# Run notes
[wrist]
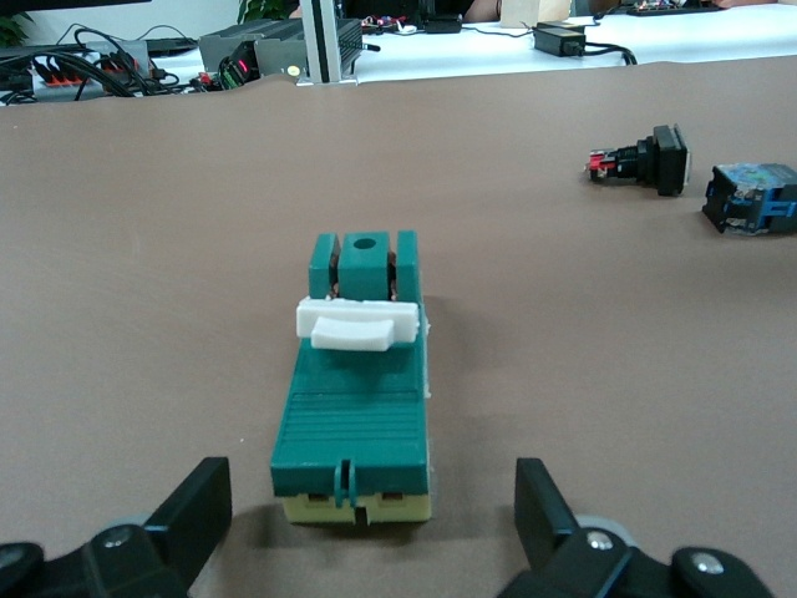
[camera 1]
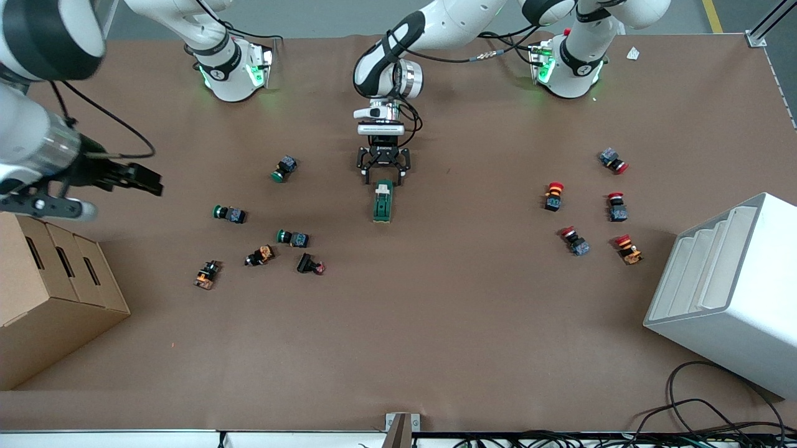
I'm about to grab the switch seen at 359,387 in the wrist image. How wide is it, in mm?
43 mm
